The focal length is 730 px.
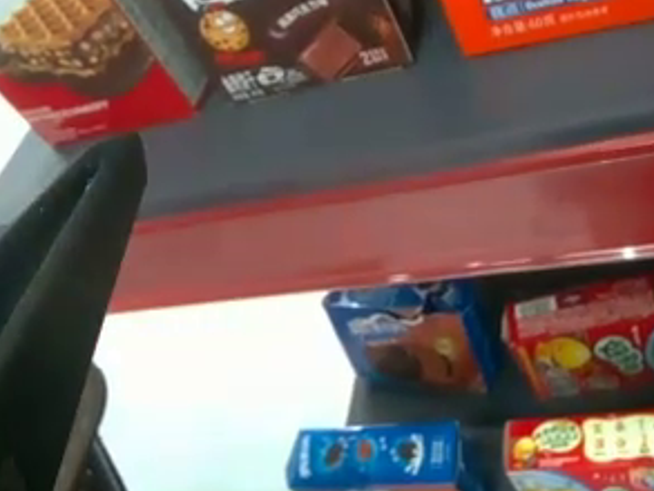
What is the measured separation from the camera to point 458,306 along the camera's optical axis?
58.6 centimetres

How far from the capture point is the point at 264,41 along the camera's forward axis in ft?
0.931

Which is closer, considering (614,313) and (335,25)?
(335,25)

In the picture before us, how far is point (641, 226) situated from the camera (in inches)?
9.05

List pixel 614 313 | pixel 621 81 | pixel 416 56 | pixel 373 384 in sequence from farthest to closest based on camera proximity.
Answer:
1. pixel 373 384
2. pixel 614 313
3. pixel 416 56
4. pixel 621 81

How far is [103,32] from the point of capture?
0.994ft

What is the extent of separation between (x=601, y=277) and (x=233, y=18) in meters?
0.390

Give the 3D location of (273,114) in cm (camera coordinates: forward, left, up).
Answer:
(30.1, 2.1, 5.4)

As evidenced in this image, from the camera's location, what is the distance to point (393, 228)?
0.260 m

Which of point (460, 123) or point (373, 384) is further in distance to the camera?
point (373, 384)

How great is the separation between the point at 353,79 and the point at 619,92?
0.106 metres

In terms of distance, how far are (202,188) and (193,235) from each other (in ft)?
0.062

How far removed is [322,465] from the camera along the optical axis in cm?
55.8

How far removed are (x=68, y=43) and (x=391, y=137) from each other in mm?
151

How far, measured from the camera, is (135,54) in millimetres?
309

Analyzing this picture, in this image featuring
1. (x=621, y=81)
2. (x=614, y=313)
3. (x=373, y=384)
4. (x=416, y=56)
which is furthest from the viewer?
(x=373, y=384)

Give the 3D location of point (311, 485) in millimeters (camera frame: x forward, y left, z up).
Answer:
(559, 10, -179)

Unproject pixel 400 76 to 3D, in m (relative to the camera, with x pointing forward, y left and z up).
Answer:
(0.280, -0.029, 0.065)

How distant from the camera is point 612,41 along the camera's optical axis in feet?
0.802

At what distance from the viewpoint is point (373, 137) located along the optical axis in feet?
0.864

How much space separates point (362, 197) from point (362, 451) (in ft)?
1.106

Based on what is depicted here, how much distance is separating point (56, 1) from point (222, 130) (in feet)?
0.272

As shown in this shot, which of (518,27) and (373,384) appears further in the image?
(373,384)
